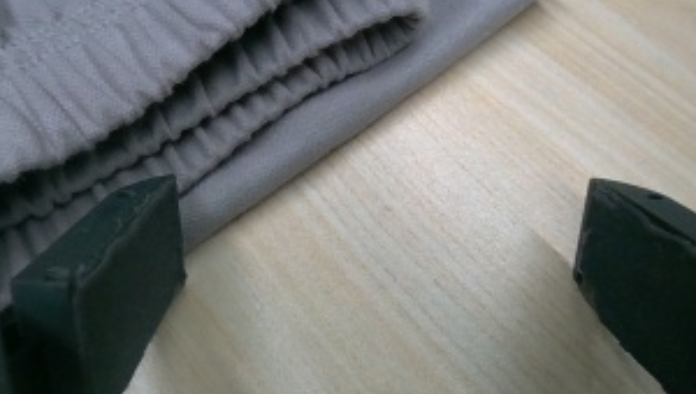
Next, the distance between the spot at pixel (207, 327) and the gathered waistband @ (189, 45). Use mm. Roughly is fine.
Approx. 56mm.

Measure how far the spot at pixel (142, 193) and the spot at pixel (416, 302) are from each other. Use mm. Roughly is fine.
Approx. 56mm.

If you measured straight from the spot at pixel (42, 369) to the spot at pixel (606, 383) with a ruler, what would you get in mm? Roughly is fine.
Approx. 93mm.

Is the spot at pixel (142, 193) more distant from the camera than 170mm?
Nope.

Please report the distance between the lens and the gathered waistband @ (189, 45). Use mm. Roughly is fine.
Approx. 97mm.

